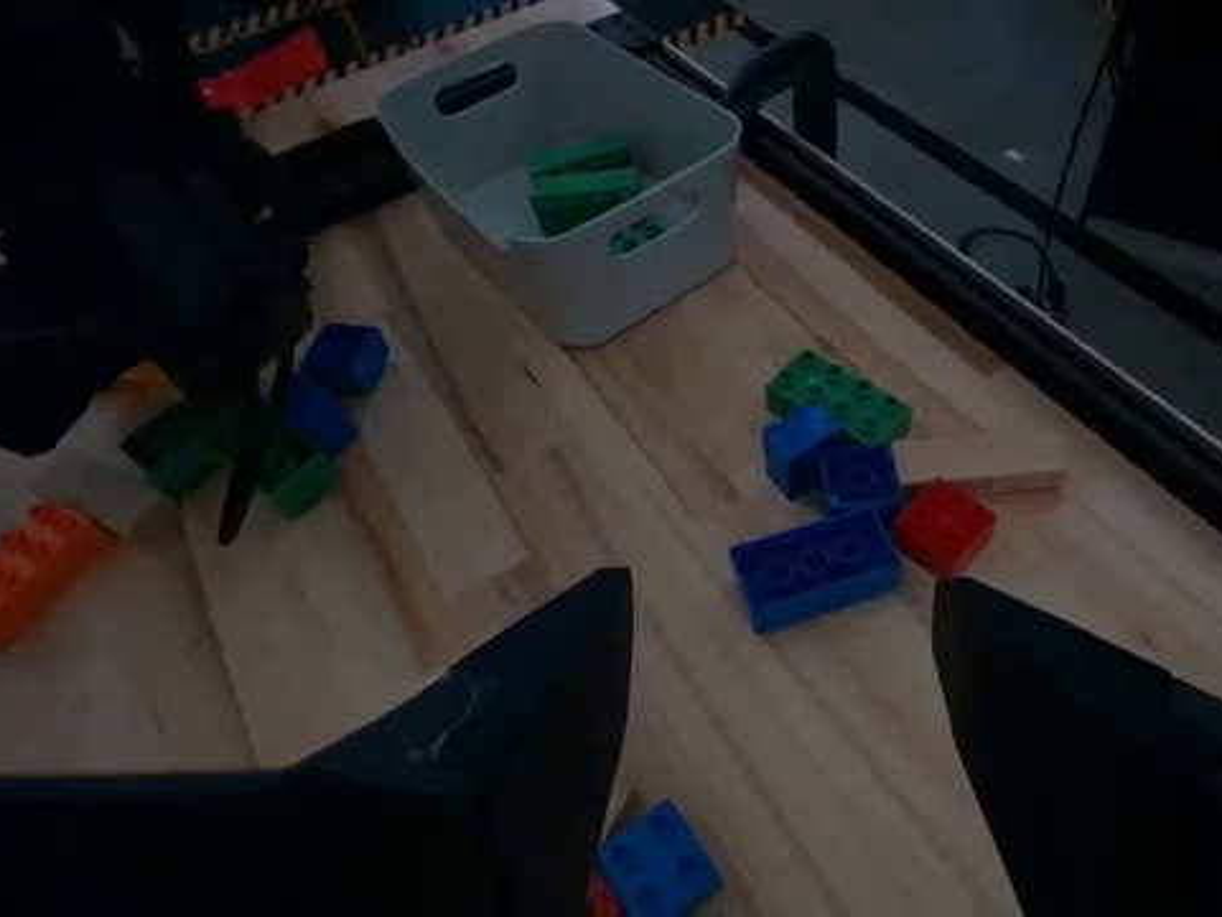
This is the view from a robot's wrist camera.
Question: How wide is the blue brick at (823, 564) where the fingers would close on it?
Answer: Somewhere near 3.6 centimetres.

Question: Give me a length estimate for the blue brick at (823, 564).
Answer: 6.4 centimetres end to end.

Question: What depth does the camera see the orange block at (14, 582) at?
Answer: Its depth is about 37.0 centimetres.

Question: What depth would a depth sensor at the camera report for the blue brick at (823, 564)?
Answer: It's roughly 33.9 centimetres from the lens.

